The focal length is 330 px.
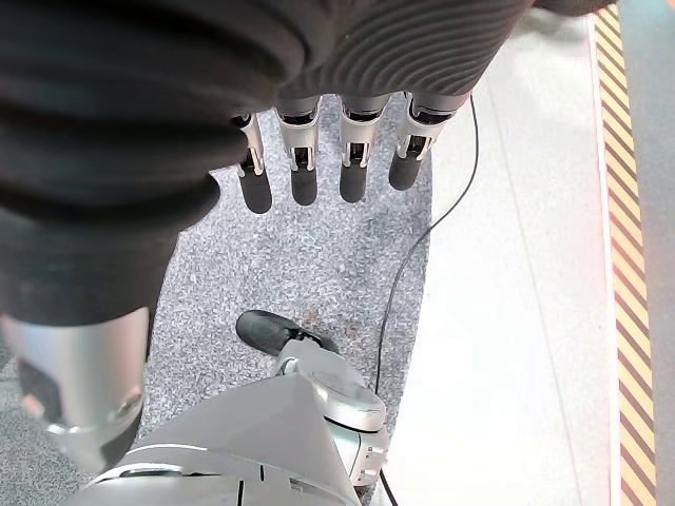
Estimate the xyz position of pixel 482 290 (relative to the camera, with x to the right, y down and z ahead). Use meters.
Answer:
(0.356, 0.043, 0.750)

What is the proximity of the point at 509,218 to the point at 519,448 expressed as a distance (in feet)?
1.65

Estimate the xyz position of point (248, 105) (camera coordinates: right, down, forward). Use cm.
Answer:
(-1.4, -3.1, 6.3)

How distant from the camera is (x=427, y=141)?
146mm

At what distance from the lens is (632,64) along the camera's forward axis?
0.96 metres

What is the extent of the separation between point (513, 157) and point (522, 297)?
1.147 feet

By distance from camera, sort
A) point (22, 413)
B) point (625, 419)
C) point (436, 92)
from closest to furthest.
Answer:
point (436, 92)
point (22, 413)
point (625, 419)

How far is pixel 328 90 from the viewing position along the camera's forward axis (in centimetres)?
9.6

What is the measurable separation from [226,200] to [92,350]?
0.67 meters

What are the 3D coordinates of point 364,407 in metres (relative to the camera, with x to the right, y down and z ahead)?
(0.034, 0.111, 0.274)

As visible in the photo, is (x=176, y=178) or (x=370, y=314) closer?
(x=176, y=178)

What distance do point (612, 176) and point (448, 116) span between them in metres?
1.05

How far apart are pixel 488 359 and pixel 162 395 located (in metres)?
0.65

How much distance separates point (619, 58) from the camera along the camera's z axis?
965 millimetres

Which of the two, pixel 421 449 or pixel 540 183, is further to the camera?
pixel 540 183

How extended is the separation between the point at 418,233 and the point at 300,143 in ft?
2.05

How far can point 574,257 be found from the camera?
2.672ft

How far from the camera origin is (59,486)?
21.78 inches

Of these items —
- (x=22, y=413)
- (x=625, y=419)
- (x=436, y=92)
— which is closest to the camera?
(x=436, y=92)

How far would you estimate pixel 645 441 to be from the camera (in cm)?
74.1

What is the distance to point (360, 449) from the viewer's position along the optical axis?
0.26 m

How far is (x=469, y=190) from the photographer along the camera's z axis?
792mm

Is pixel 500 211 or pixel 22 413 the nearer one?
pixel 22 413
